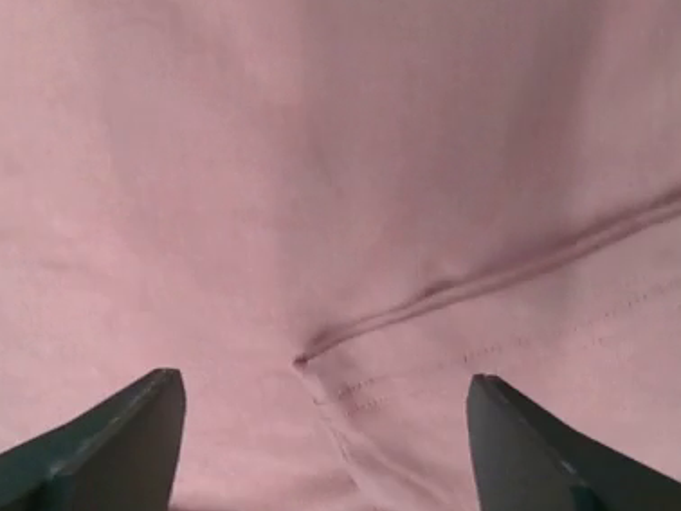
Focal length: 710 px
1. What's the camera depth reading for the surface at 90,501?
9.2 centimetres.
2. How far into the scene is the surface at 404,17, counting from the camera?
17.0 centimetres.
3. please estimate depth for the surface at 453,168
17.9 centimetres.
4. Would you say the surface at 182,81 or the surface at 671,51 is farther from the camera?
The surface at 182,81.
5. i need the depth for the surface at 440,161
17.9 centimetres.
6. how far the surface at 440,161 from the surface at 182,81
7.4 centimetres.
